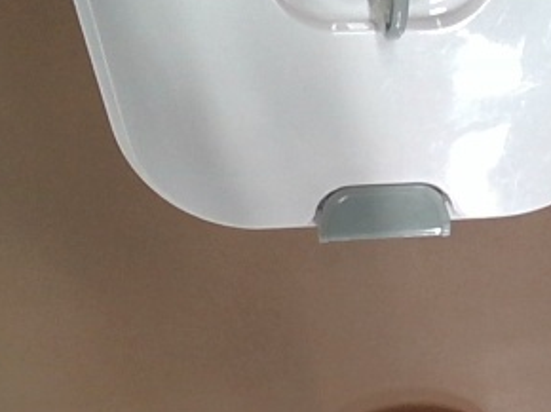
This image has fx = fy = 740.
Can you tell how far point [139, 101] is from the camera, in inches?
Looks like 12.8 in.
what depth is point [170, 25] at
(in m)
It's about 0.306 m away.
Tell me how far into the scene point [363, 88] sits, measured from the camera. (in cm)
The depth is 31.6 cm.
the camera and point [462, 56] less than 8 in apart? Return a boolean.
false
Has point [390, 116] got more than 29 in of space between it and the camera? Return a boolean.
false
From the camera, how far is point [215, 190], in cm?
Looks like 34.8 cm.
